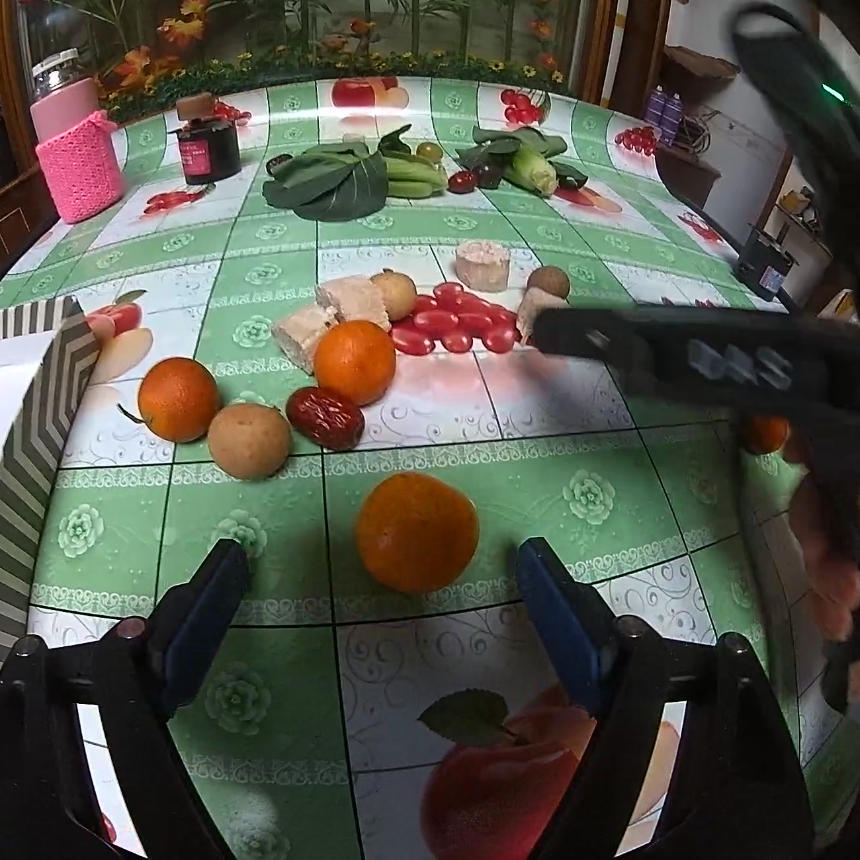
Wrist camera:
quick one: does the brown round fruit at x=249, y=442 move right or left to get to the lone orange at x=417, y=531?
Right
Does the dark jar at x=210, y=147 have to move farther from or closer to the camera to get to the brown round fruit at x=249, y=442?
Closer
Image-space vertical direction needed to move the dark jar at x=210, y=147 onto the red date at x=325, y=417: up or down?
Down
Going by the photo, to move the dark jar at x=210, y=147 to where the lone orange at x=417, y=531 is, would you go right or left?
Right
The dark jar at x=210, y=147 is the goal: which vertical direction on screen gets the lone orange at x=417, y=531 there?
Up
